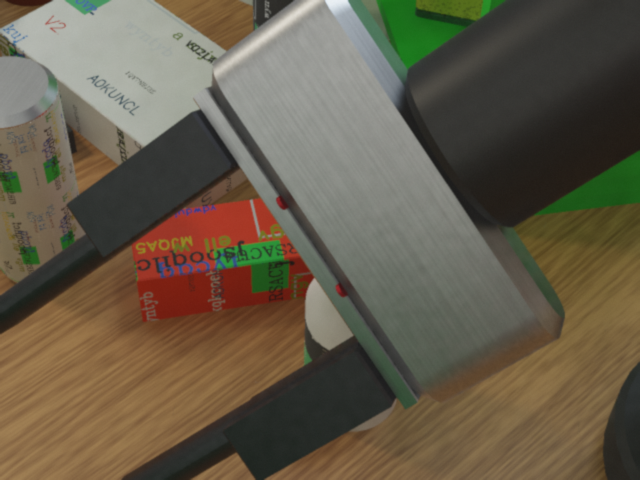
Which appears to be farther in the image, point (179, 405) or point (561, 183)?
point (179, 405)

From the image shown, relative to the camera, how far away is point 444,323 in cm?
35.7

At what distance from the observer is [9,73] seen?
0.577m

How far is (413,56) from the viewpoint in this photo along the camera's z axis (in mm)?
782

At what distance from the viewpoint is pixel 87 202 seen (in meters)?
0.377

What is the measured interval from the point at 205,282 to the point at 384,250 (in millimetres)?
285

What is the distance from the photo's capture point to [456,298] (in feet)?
1.160

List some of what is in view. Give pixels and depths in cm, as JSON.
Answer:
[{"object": "can", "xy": [33, 169], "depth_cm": 58.4}]

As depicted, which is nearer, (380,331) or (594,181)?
(380,331)

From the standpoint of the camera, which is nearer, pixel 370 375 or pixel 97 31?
pixel 370 375

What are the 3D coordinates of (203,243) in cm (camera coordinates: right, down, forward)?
(-6.5, 0.2, 63.2)

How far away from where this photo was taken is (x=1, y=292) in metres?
0.655

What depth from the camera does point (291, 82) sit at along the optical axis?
0.351 metres

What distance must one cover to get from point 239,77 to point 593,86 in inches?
4.31

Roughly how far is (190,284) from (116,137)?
12.7 centimetres

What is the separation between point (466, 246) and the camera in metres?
0.349

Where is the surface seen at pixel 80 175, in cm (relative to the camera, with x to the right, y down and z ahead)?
(-15.1, -4.1, 71.6)

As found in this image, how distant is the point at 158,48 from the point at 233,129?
39.2 centimetres
